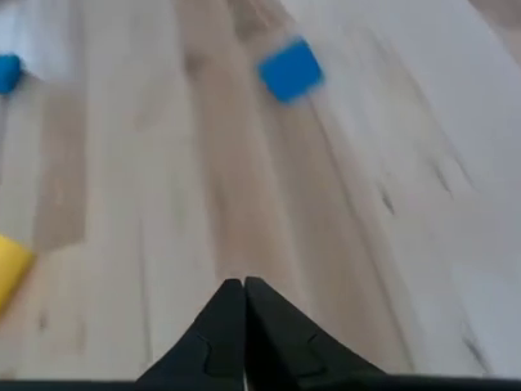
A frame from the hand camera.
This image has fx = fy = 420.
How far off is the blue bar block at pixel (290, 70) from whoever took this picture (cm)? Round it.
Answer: around 26 cm
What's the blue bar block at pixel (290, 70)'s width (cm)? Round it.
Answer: around 3 cm
